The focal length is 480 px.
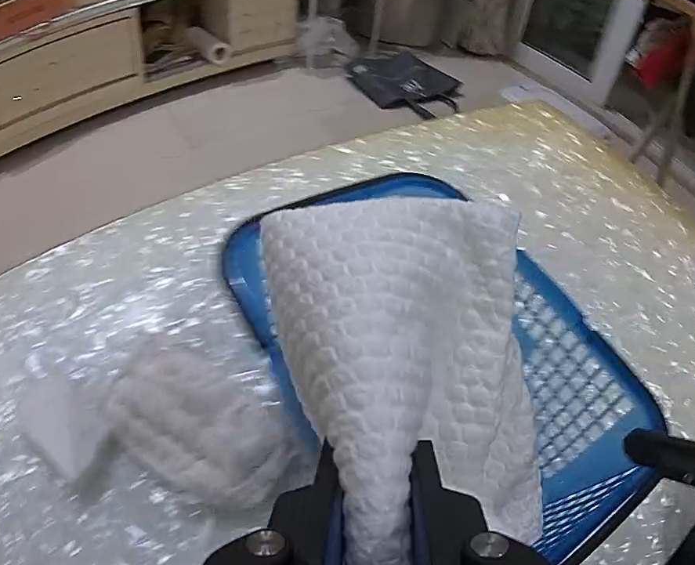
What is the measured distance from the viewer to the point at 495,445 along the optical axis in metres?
0.14

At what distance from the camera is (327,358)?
10.5 cm

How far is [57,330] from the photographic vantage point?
38.8 centimetres

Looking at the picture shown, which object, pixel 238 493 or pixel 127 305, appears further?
pixel 127 305

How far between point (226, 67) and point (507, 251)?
1.69 metres

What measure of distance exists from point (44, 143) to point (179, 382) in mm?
1433

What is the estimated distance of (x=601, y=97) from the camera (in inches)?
68.58

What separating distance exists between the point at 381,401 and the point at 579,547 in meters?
0.15

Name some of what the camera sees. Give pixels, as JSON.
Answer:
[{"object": "white cloth", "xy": [407, 349]}]

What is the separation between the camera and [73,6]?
1098mm

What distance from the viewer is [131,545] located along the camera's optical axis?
0.902 feet

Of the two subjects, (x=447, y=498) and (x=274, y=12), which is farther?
(x=274, y=12)

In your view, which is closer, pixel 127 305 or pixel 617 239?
pixel 127 305

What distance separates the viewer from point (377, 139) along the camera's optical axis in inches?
24.13

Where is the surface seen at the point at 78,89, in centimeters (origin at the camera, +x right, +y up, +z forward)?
(-86.3, 63.3, 127.8)

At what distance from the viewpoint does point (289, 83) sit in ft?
5.28

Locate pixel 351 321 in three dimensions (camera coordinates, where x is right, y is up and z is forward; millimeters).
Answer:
(1, -9, 108)

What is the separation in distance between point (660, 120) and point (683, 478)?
101.6cm
